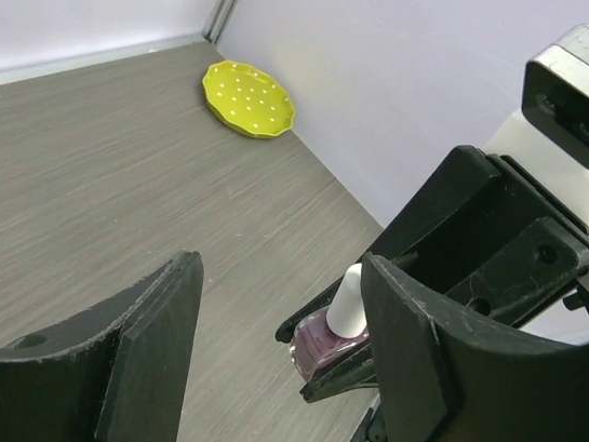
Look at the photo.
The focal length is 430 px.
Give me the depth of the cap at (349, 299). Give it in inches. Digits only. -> 6.3
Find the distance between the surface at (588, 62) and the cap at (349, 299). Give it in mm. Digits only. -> 120
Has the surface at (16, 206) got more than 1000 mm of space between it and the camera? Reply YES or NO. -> NO
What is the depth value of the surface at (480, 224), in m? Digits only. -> 0.191
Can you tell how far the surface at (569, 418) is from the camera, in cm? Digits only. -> 4.8
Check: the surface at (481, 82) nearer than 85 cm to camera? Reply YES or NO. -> YES
